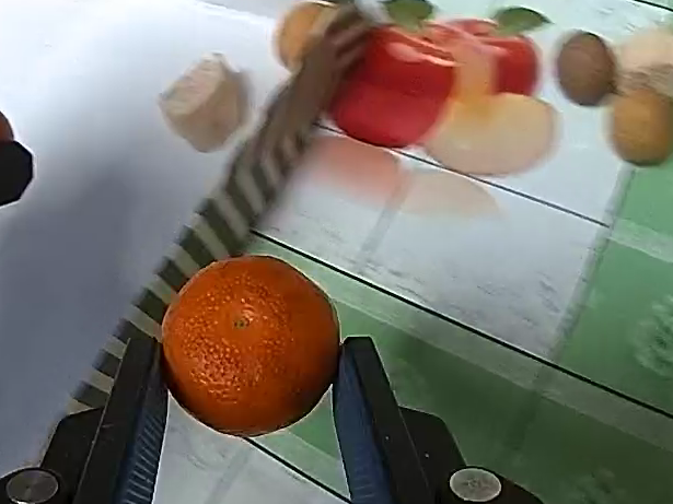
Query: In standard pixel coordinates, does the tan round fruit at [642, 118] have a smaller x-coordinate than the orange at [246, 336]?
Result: no
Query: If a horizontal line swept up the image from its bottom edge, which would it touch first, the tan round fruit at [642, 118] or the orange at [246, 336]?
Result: the orange
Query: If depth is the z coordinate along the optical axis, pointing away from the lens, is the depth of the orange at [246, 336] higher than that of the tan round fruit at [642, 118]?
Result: no
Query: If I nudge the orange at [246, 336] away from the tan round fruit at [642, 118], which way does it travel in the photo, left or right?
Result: left
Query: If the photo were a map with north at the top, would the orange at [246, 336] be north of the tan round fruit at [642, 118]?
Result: no
